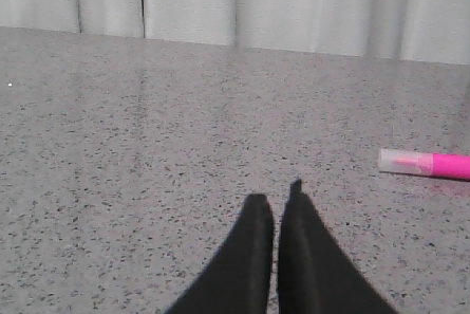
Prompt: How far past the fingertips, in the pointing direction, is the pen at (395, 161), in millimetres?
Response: 215 millimetres

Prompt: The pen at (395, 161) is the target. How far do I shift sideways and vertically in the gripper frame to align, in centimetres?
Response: Right 8.2 centimetres, then down 10.2 centimetres

